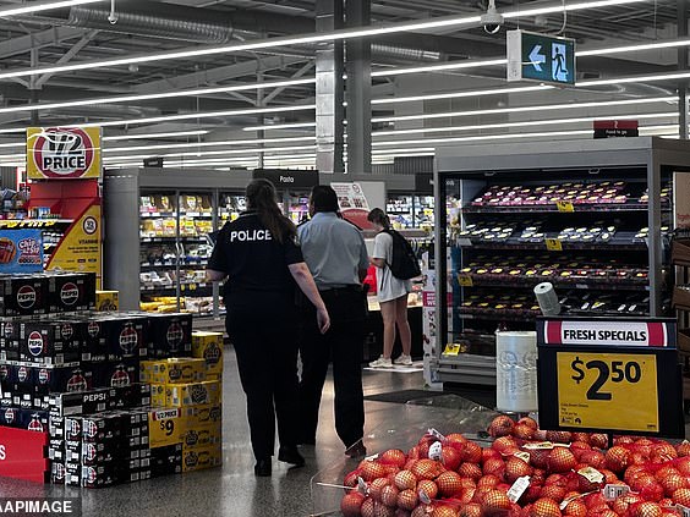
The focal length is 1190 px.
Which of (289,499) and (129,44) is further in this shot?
(129,44)

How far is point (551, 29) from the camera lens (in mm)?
21503

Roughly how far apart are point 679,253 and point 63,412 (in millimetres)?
4052

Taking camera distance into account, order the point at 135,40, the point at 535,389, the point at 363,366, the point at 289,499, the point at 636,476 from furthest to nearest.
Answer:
the point at 135,40
the point at 363,366
the point at 289,499
the point at 535,389
the point at 636,476

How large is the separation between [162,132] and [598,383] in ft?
79.5

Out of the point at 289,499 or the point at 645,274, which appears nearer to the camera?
the point at 289,499

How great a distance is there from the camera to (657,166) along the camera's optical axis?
764cm

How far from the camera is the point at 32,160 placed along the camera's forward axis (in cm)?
1280

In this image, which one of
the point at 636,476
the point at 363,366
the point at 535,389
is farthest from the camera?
the point at 363,366

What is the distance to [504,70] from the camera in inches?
932

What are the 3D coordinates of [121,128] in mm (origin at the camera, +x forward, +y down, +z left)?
(33078, -3583, 6167)

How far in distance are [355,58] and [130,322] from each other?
33.1ft

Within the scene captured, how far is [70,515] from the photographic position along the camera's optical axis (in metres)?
4.31

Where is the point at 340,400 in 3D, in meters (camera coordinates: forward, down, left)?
(7.13, 0.85, 0.03)

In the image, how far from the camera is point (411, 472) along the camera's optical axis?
3488 mm

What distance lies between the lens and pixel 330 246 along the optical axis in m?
7.16

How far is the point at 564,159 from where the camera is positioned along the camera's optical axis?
7971 millimetres

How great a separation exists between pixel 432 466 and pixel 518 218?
546 centimetres

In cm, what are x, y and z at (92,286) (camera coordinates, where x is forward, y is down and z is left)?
(718, 17, 151)

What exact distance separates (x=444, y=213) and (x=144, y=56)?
5.62 metres

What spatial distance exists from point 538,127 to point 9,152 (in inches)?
699

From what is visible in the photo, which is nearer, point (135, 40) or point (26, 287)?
point (26, 287)

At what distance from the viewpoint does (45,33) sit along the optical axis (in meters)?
19.5
